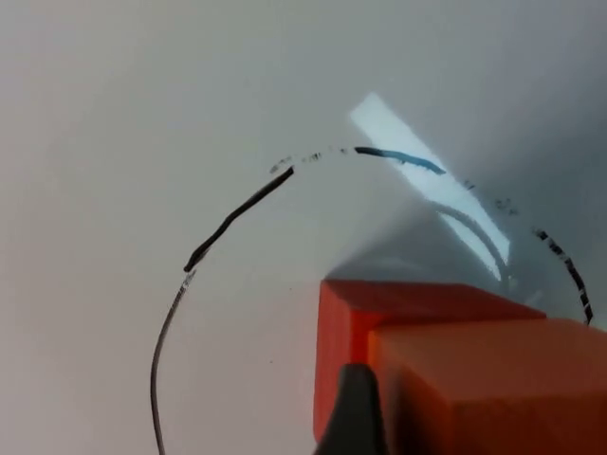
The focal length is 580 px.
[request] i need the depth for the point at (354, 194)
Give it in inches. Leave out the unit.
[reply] 7.5
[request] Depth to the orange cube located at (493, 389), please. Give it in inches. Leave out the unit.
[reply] 3.7
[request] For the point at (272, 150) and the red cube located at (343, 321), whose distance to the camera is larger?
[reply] point at (272, 150)
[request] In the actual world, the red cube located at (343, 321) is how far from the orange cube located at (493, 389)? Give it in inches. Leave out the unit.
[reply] 2.2
